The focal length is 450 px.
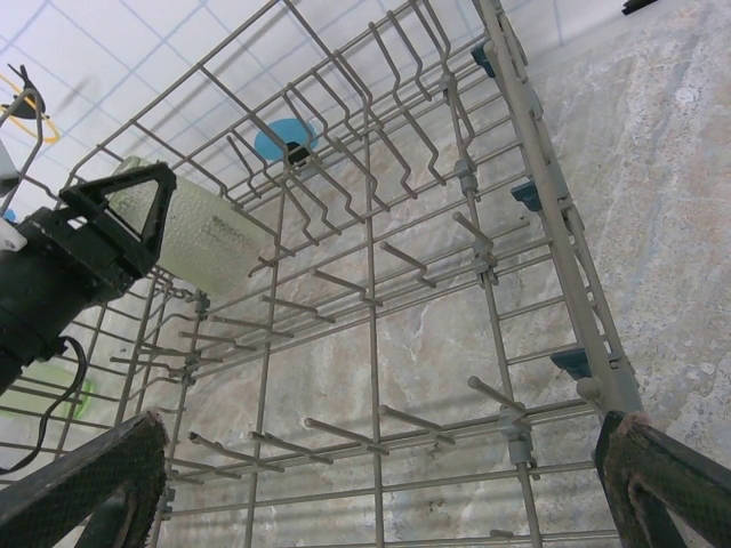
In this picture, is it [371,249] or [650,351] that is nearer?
[650,351]

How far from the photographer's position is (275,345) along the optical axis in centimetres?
42.8

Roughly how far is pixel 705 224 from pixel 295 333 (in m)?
0.321

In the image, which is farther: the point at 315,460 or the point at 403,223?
the point at 403,223

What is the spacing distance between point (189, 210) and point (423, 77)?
264 millimetres

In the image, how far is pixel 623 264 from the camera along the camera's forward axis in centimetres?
27.5

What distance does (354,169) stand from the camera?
1.583 ft

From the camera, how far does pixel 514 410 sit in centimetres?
23.0

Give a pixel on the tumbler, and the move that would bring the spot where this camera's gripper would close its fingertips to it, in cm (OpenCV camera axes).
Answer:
(208,234), offset (-12.7, -6.6, 25.1)

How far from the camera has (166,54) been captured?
456mm

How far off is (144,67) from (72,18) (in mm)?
70

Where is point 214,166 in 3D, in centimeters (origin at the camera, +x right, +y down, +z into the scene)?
(-20.6, -14.4, 59.1)

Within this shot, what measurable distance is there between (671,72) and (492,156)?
0.440 feet

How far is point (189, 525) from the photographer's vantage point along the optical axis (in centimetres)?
38.6

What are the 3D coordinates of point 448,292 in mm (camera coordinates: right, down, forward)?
(59, 14, 339)

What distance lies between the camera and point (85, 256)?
10.35 inches

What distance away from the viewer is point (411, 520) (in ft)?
0.915

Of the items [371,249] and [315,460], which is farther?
[371,249]
